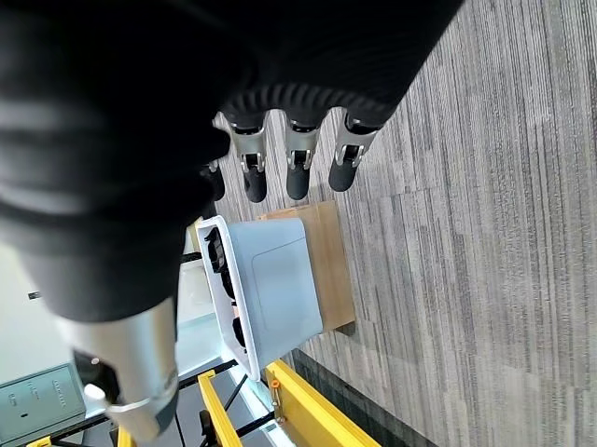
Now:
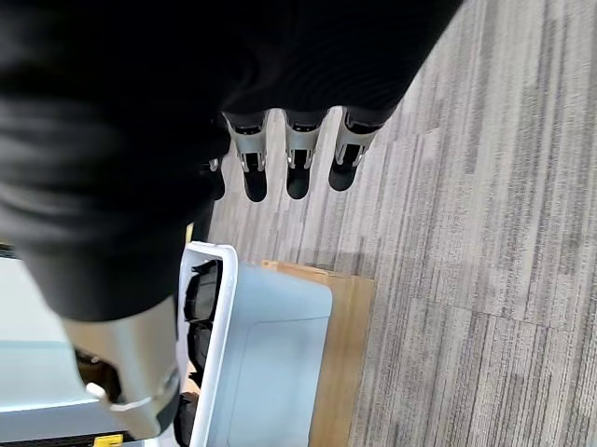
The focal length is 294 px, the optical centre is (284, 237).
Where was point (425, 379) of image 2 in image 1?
[381, 252]
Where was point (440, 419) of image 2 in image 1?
[395, 273]
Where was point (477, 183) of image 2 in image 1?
hidden
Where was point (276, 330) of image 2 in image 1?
[270, 257]
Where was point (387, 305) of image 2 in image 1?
[347, 214]
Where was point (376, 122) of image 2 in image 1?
on the gripper
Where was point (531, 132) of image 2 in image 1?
hidden
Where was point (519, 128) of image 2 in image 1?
hidden
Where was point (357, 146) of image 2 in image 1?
on the gripper
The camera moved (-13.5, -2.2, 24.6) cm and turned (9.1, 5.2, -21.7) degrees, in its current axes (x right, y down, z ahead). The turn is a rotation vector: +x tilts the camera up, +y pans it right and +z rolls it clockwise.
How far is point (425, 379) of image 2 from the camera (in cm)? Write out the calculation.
In image 1: (381, 252)
Lens distortion: small
With the camera's turn undone = (381, 252) rotated by (-9.1, -5.2, 21.7) degrees = (334, 328)
Disparity in x = 334 - 425 = -91 px
Pixels from centre = 334 - 284 = 50 px
Depth = (focal length * move right - pixels from centre * move ahead) / disparity = (294 * (-13.5) - 50 * 24.6) / (-91) = (-3969 - 1230) / (-91) = -5199 / (-91) = 57.1 cm
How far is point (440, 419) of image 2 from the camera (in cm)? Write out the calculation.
In image 1: (395, 273)
Lens distortion: small
With the camera's turn undone = (395, 273) rotated by (-9.1, -5.2, 21.7) degrees = (340, 354)
Disparity in x = 340 - 440 = -100 px
Pixels from centre = 340 - 284 = 56 px
Depth = (focal length * move right - pixels from centre * move ahead) / disparity = (294 * (-13.5) - 56 * 24.6) / (-100) = (-3969 - 1377.6) / (-100) = -5346.6 / (-100) = 53.5 cm
